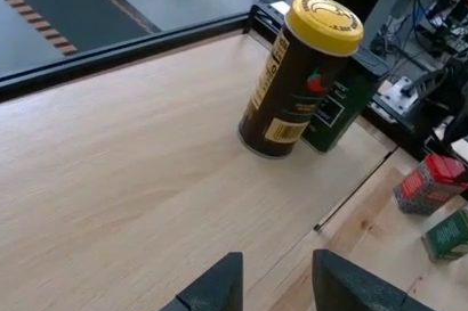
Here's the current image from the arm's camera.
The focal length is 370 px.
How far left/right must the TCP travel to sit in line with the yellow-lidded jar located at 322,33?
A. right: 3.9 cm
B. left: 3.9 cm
A
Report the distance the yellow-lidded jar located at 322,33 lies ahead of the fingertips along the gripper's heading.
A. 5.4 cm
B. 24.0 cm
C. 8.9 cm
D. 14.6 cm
D
